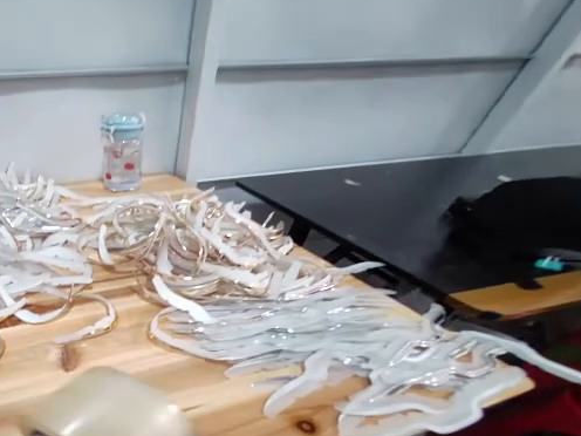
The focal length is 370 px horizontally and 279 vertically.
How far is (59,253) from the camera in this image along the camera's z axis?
1.453 feet

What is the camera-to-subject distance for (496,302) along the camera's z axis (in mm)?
599

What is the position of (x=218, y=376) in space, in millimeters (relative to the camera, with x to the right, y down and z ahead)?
(-53, 187, 315)

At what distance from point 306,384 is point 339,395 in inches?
1.05

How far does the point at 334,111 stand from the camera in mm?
1056

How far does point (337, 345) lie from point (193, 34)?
2.418 ft

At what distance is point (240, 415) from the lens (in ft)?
0.933

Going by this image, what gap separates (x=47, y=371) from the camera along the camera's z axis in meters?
0.260

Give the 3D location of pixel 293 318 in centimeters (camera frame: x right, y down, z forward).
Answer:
(0.7, 13.8, 40.9)

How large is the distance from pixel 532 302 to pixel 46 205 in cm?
70.2

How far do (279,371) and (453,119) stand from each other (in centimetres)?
116.3

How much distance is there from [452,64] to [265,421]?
114.6cm

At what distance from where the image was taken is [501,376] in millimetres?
425

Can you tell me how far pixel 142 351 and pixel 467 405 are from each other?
0.279 m

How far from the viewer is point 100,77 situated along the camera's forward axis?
686 mm

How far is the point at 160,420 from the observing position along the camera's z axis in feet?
0.567

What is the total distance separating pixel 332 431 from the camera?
11.86 inches

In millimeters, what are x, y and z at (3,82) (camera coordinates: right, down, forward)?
(-479, -337, 585)
